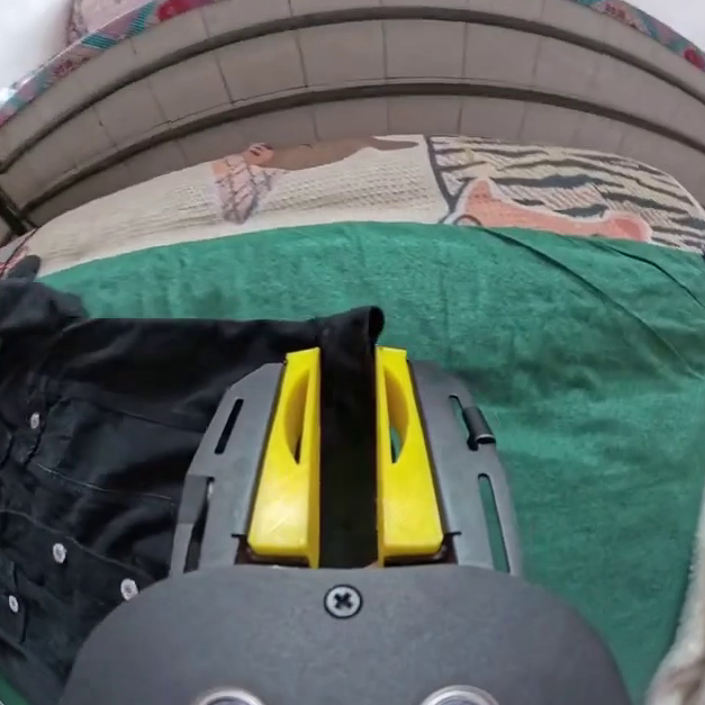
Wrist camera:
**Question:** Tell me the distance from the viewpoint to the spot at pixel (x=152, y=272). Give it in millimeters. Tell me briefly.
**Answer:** It's roughly 298 millimetres from the lens.

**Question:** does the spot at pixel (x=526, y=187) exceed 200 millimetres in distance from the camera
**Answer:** yes

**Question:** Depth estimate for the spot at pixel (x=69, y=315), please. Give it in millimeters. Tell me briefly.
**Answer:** 259 millimetres from the camera.

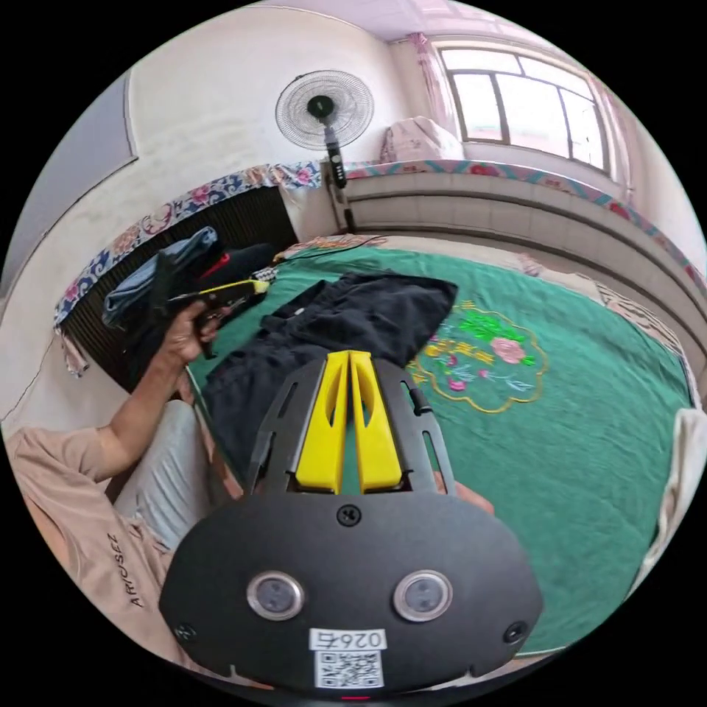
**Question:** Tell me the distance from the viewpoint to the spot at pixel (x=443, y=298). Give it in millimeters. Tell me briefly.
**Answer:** It's roughly 388 millimetres from the lens.

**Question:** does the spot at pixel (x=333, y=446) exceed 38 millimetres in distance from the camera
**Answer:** yes

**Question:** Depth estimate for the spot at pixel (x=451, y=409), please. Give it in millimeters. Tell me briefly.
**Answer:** 237 millimetres from the camera.

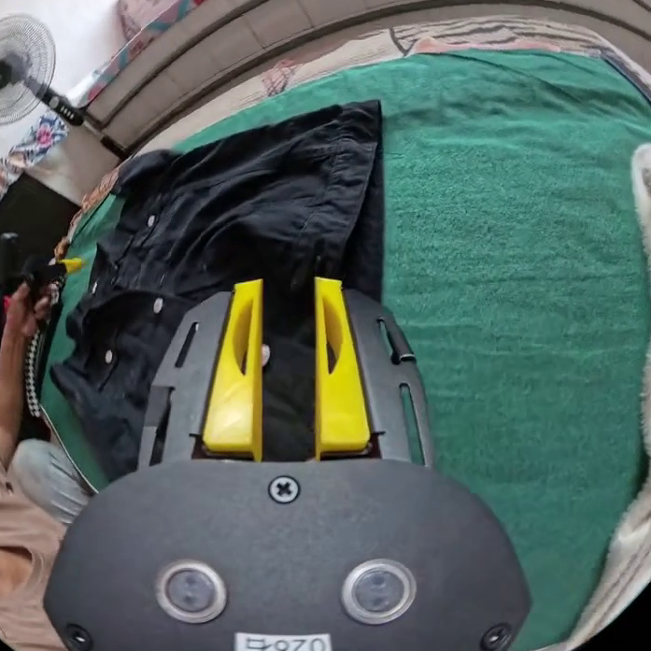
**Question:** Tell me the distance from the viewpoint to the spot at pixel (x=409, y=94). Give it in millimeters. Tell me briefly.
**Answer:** It's roughly 227 millimetres from the lens.

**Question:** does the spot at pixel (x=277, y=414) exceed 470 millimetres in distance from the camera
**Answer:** no

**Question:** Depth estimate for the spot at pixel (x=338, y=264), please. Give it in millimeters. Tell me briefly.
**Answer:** 189 millimetres from the camera.

